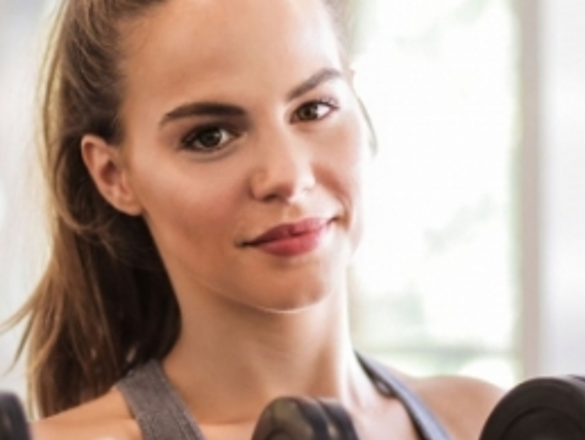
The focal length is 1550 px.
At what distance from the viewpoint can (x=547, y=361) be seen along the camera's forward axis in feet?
6.56

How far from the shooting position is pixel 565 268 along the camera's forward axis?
203cm

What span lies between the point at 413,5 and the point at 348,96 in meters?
3.11

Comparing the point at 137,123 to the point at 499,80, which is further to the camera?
the point at 499,80

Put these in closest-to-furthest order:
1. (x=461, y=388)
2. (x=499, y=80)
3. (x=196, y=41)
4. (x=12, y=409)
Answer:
(x=12, y=409), (x=196, y=41), (x=461, y=388), (x=499, y=80)

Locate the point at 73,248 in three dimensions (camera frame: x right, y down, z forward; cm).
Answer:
(-19, 2, 134)

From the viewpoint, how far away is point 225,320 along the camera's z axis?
4.01 ft

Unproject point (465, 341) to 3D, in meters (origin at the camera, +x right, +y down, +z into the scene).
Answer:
(0.46, 0.32, 4.11)

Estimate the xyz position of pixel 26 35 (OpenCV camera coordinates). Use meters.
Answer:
(-0.52, -0.36, 3.06)

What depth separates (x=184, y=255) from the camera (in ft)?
3.89

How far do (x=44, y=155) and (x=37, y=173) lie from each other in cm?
9

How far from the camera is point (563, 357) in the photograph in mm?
2018

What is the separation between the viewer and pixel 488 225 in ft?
13.3

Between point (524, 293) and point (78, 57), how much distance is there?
932mm

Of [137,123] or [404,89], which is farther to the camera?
[404,89]

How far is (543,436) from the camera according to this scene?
112cm

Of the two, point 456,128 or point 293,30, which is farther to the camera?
point 456,128

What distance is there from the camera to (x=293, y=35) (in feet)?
3.84

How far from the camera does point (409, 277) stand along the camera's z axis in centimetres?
424

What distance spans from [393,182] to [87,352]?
2973 mm

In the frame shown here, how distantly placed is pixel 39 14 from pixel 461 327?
156 cm

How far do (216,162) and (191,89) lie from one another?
0.06 meters

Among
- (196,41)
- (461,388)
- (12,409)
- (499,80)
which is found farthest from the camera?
(499,80)
